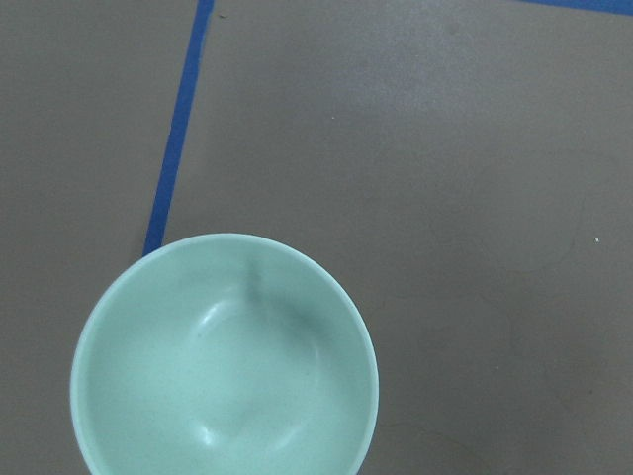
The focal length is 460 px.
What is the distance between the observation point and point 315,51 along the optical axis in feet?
0.852

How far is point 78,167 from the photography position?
10.16 inches

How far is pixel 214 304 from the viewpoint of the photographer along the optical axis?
0.227 meters

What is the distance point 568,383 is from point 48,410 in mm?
278

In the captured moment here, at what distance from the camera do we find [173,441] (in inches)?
8.32

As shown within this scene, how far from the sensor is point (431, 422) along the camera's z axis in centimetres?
24.0

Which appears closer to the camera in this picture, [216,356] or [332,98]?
[216,356]

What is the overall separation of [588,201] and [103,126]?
273 millimetres

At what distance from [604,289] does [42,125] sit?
325 mm

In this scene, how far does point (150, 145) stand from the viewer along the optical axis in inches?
10.15

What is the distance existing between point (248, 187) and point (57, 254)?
0.370ft

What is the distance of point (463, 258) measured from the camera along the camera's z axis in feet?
0.809

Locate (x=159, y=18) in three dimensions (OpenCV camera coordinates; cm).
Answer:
(-9.1, -12.6, 26.5)

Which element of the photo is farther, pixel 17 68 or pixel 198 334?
pixel 17 68

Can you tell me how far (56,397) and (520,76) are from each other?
0.310 meters

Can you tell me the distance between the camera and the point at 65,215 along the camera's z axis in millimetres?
256

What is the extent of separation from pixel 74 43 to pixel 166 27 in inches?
2.16

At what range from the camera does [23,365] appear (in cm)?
24.9

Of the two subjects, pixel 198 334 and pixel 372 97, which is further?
pixel 372 97

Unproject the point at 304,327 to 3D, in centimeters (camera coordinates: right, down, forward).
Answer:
(-0.6, 4.5, 22.6)

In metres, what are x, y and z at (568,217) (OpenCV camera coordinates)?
(0.136, -0.010, 0.247)
